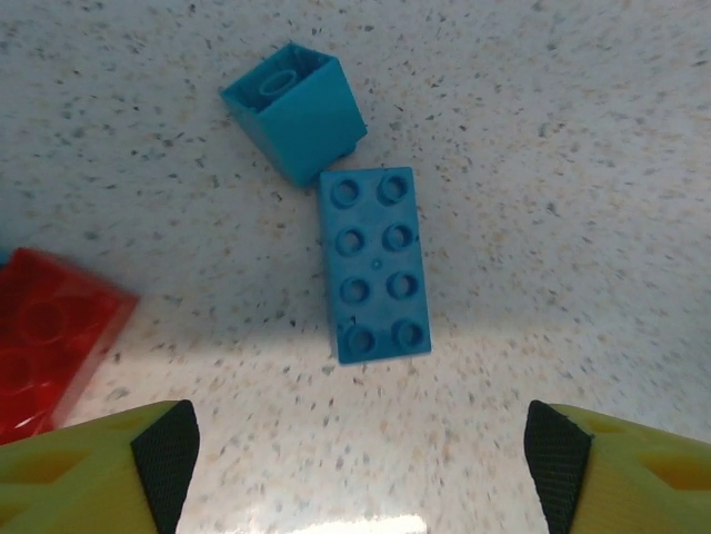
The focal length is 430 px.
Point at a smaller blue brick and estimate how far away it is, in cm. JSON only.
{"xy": [294, 111], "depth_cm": 13.0}
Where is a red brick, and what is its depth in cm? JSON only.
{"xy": [44, 339], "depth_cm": 12.2}
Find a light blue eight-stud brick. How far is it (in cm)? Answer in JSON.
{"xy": [374, 266], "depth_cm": 14.2}
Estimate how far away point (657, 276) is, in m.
0.184
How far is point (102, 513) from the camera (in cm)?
6.1
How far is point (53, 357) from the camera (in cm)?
12.3
